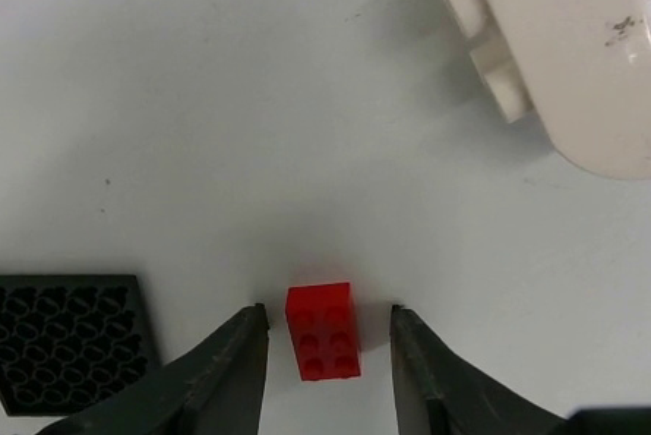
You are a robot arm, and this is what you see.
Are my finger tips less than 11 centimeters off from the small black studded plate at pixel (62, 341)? yes
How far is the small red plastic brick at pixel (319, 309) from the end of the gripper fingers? 1.1 centimeters
